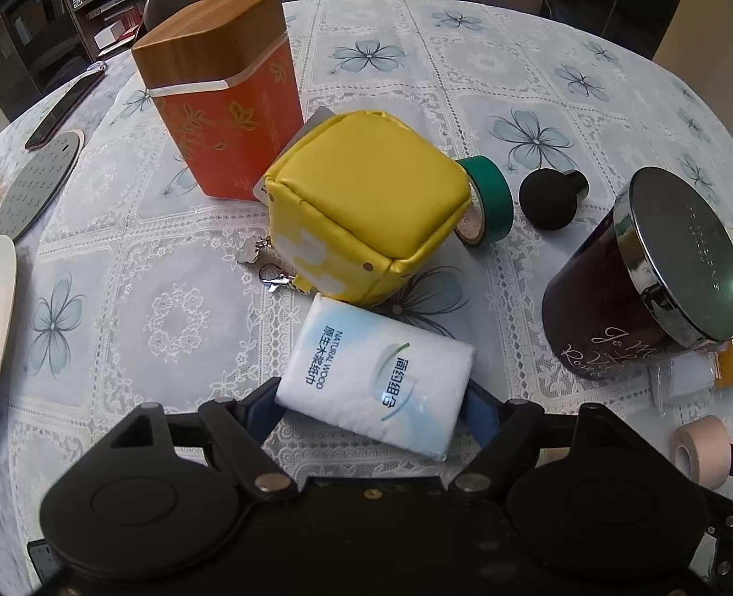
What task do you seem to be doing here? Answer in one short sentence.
I seem to be picking up or placing a tissue pack with my gripper.

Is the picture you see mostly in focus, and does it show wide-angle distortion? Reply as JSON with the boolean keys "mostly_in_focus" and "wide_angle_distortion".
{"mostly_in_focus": true, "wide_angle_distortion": true}

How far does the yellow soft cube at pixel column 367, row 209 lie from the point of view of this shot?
8.6 centimetres

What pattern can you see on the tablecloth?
blue-grey flowers and lace designs

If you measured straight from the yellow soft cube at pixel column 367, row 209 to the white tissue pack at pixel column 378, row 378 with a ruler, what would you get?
6.0 centimetres

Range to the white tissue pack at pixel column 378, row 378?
10.4 centimetres

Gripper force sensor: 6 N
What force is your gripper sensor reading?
6 N

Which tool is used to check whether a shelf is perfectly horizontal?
a spirit level

